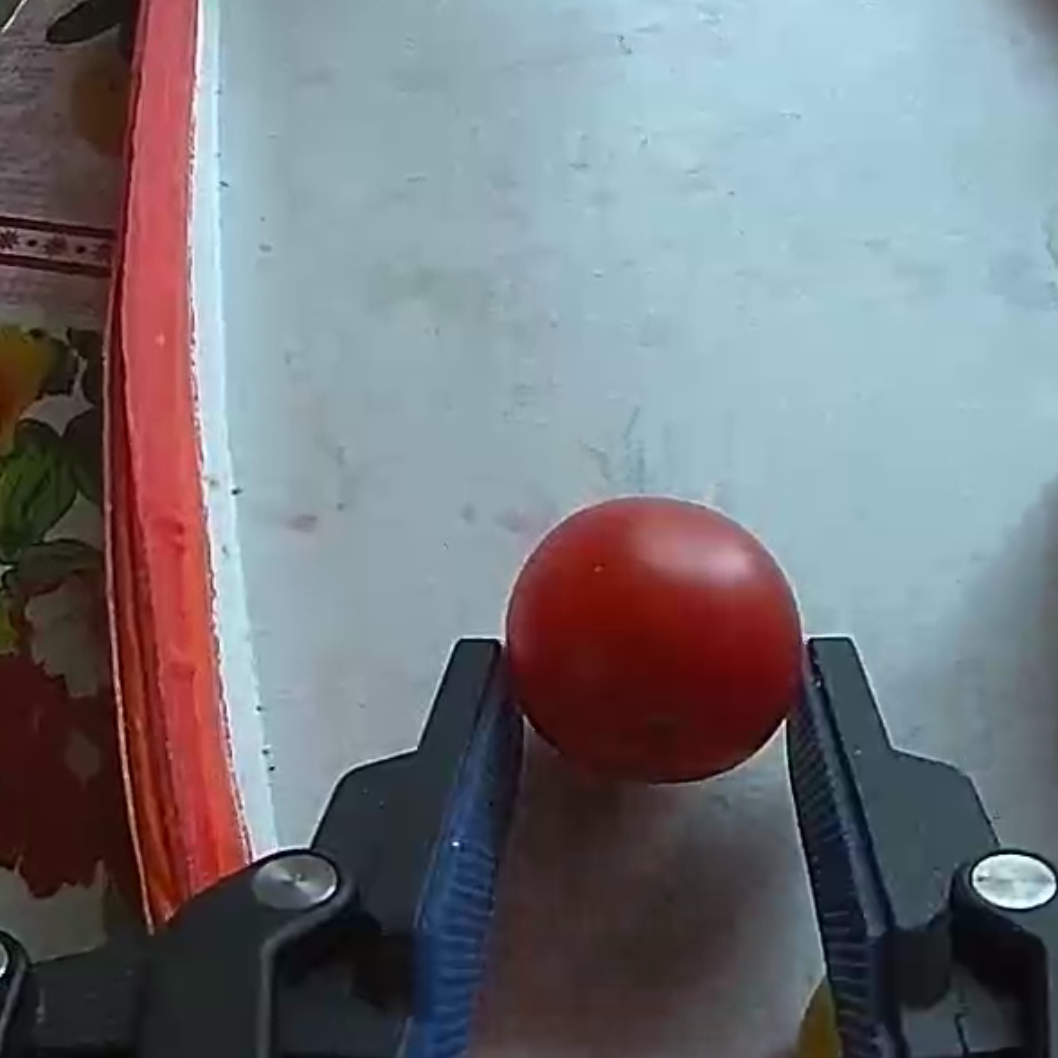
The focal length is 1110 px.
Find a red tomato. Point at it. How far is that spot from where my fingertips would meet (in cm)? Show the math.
Where the fingertips would meet: pixel (647, 674), depth ≈ 13.1 cm
Red tomato: pixel (650, 621), depth ≈ 10.6 cm
Forward = object depth - fingertip depth = 10.6 - 13.1 = -2.5 cm
Right of the fingertips ≈ 0.0 cm
Down from the fingertips ≈ -1.2 cm
Distance = √(forward² + right² + down²) = √((-2.5)² + 0.0² + (-1.2)²) = 2.8 cm
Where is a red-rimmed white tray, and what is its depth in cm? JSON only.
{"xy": [681, 101], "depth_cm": 20.0}
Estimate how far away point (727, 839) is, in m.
0.125
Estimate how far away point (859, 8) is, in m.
0.227
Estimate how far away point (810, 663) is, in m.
0.115
